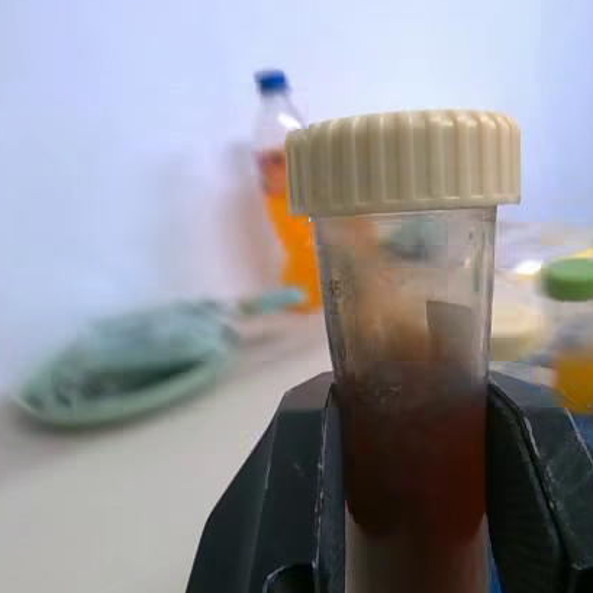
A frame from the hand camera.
> hey, quick one: which side does the green cap at pixel [573, 279] need to scoot toward to be centred horizontally in the picture?
left
> Keeping the green cap at pixel [573, 279] where it is, which way must the cream cap at pixel [408, 160] be moved to reach it, right or left?
right
> To get to the cream cap at pixel [408, 160], which way along the depth axis does the green cap at pixel [573, 279] move, closer to the camera or farther from it?
closer
